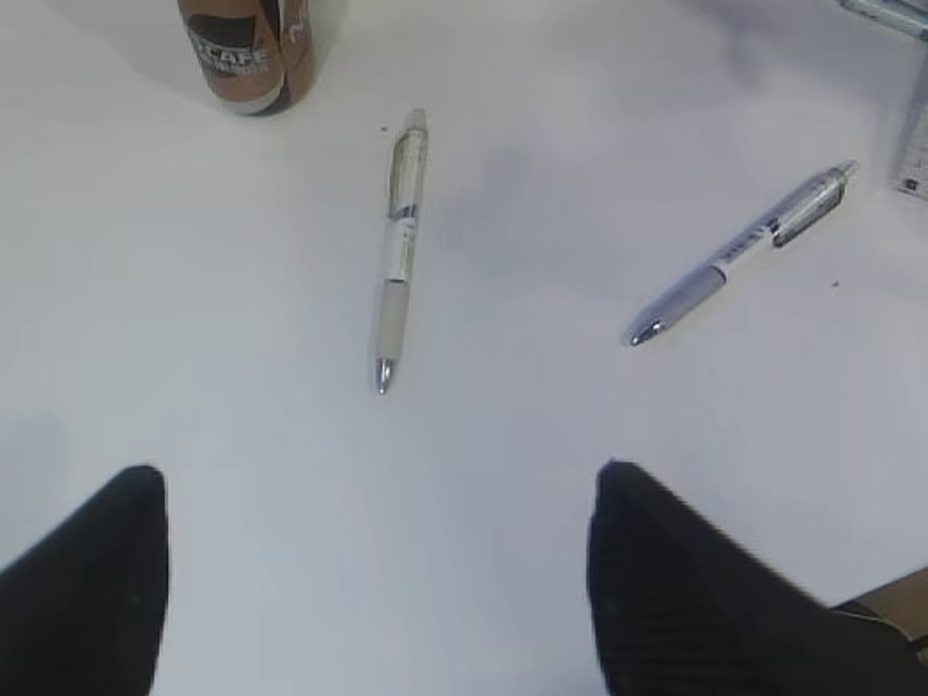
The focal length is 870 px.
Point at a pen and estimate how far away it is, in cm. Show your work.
Location: (799, 211)
Opposite edges: (631, 338), (857, 168)
Size in pixels = sqrt((857 - 631)^2 + (338 - 168)^2) = 283 px
True size ≈ 14.6 cm
Depth = focal length * true size / size in pixels = 870 * 14.6 / 283 = 44.9 cm
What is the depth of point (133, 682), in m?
0.105
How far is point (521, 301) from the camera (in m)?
0.421
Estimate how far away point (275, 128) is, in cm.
45.0
